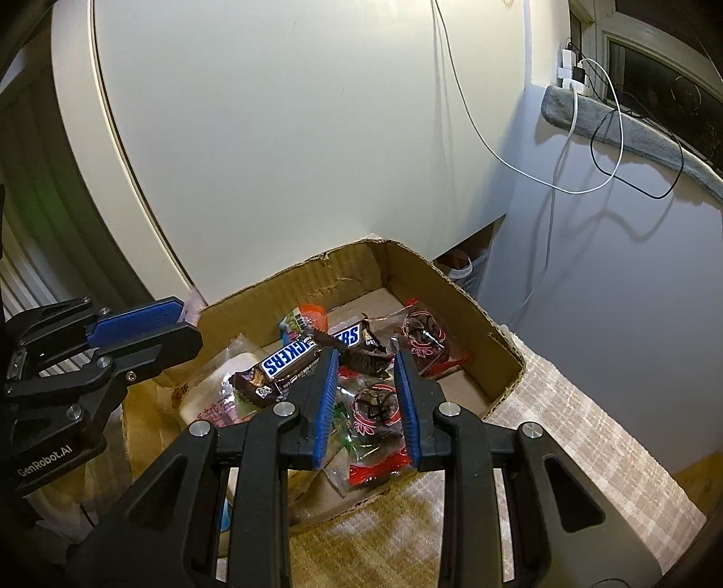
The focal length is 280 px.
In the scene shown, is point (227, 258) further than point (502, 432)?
Yes

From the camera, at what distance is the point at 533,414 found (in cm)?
17.1

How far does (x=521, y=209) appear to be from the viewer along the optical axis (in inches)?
21.70

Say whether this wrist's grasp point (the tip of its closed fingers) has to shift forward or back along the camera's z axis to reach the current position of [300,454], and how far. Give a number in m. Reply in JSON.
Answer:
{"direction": "back", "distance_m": 0.066}

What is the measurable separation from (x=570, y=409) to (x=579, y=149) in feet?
1.530

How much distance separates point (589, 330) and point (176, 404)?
2.498 feet

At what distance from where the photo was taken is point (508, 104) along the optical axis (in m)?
0.374

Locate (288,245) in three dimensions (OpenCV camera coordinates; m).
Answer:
(-0.083, -0.044, 0.298)

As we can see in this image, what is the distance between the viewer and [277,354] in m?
0.174

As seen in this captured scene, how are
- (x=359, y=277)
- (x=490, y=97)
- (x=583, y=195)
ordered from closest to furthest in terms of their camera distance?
(x=359, y=277)
(x=490, y=97)
(x=583, y=195)

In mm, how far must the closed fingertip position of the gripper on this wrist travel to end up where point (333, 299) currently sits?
131

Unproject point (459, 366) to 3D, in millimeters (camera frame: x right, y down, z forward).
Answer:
(77, 64, 207)

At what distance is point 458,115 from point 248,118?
0.952 feet

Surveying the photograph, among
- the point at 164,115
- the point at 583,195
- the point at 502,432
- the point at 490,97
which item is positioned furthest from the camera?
the point at 583,195

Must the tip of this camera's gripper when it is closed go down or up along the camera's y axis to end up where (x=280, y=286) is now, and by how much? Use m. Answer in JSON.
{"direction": "up", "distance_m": 0.035}

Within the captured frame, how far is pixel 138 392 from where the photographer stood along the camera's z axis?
0.158m

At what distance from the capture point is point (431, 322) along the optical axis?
0.196 meters

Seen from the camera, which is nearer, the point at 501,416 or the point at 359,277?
the point at 501,416

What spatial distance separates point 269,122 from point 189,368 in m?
0.233

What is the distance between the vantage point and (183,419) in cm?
15.6

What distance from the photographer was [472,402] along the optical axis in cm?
18.4

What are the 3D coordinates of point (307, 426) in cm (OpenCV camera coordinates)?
(-1.6, 4.1, 7.3)

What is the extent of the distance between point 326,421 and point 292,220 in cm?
24.1

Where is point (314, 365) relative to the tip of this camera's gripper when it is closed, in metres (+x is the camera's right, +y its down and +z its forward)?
(-0.033, 0.016, 0.048)

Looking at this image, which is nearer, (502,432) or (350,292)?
(502,432)

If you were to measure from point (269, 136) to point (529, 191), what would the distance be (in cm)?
54.3

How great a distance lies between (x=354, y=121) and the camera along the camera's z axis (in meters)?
0.256
